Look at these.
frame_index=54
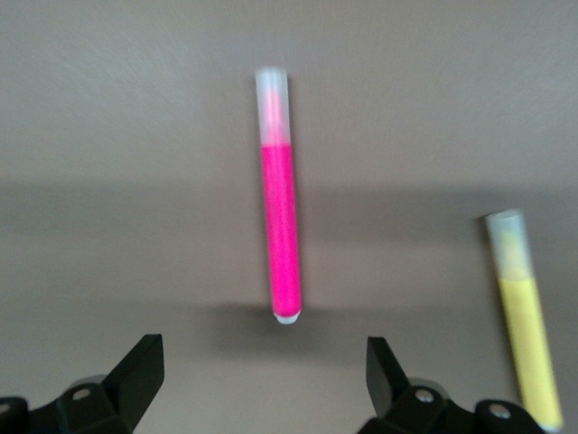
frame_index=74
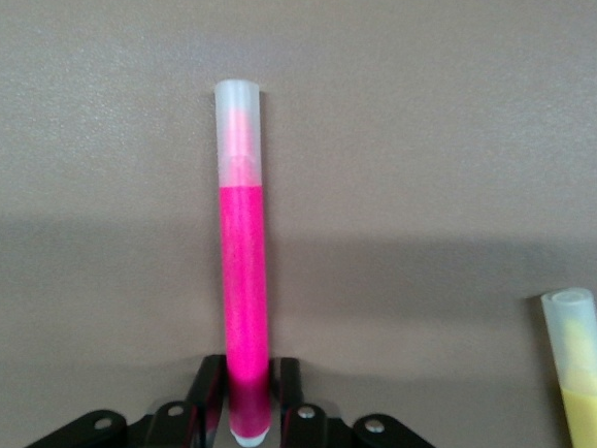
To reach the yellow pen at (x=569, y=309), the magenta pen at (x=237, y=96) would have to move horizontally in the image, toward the right.
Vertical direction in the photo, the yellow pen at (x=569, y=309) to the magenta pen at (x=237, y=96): up.
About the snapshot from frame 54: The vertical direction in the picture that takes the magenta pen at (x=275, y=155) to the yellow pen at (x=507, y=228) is down.
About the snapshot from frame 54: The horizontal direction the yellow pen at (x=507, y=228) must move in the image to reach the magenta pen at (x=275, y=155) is left.
